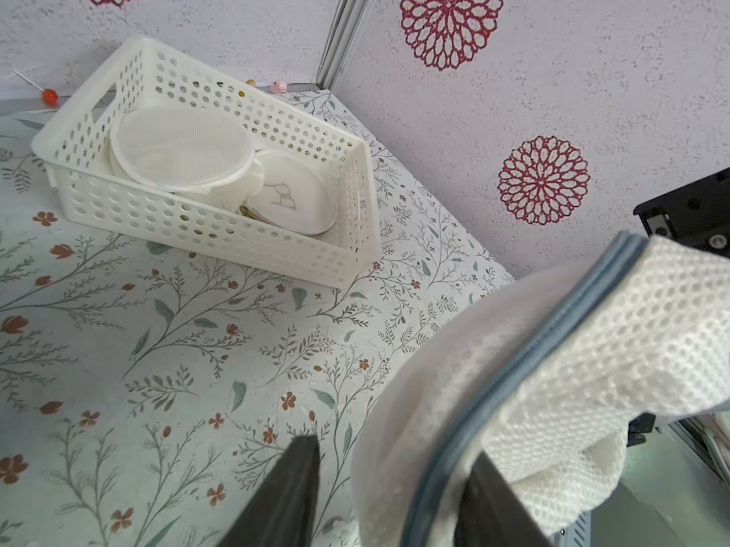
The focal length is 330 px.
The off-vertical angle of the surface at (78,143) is 9°.
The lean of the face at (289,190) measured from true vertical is 84°.
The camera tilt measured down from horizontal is 45°.
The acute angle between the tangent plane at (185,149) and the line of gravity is 83°.
